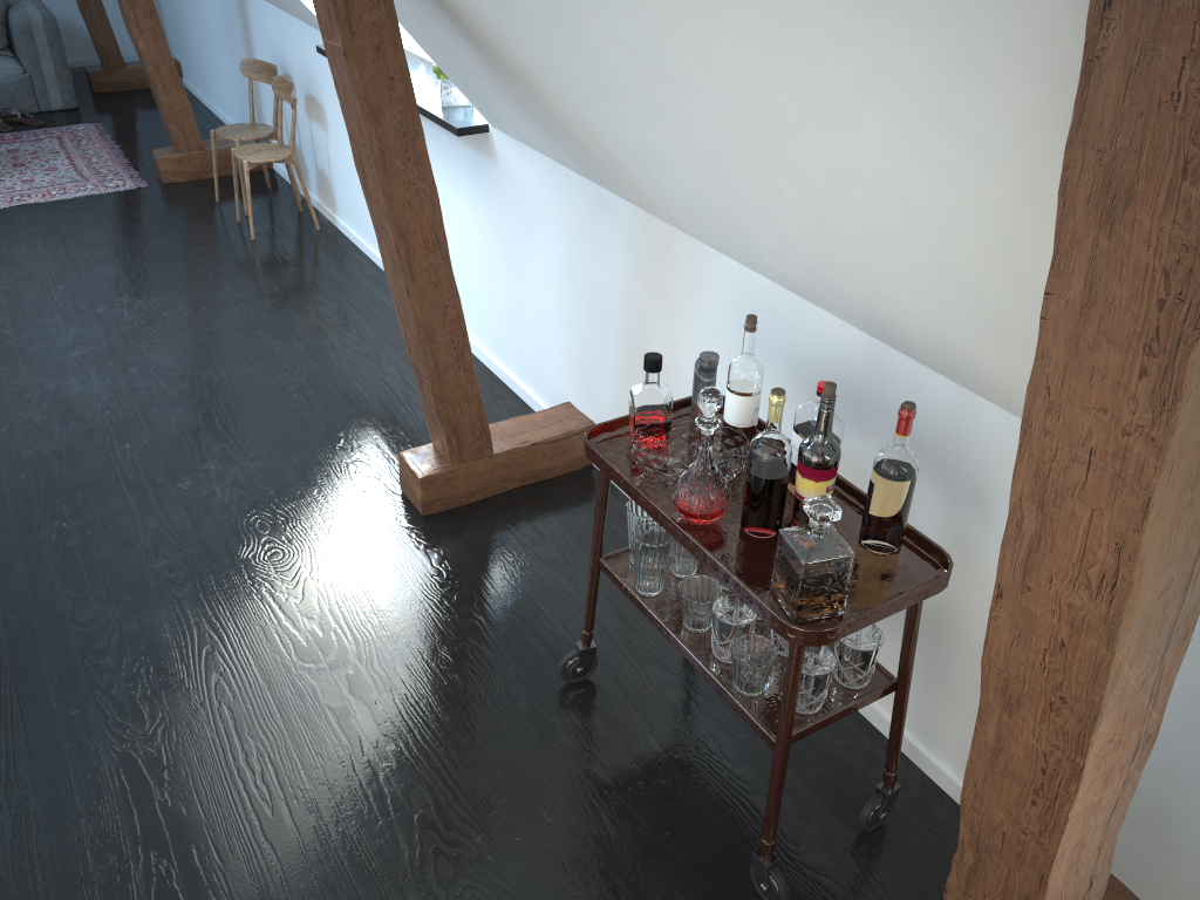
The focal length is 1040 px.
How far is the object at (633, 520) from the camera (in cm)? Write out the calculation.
Edges: (630, 498), (634, 560)
Real size ≈ 14.3 cm
Apparent size = sqrt((634 - 630)^2 + (560 - 498)^2) = 62 px
Depth = focal length * real size / apparent size = 1040 * 14.3 / 62 = 239.9 cm
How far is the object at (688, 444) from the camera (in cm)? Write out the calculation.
Edges: (630, 453), (749, 450)
Real size ≈ 24.5 cm
Apparent size = sqrt((749 - 630)^2 + (453 - 450)^2) = 119 px
Depth = focal length * real size / apparent size = 1040 * 24.5 / 119 = 214.1 cm
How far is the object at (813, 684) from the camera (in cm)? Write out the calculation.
Edges: (822, 646), (811, 714)
Real size ≈ 13.5 cm
Apparent size = sqrt((822 - 811)^2 + (714 - 646)^2) = 69 px
Depth = focal length * real size / apparent size = 1040 * 13.5 / 69 = 203.5 cm
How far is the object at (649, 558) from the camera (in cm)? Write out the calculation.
Edges: (650, 519), (650, 597)
Real size ≈ 17.2 cm
Apparent size = 597 - 519 = 78 px
Depth = focal length * real size / apparent size = 1040 * 17.2 / 78 = 229.3 cm
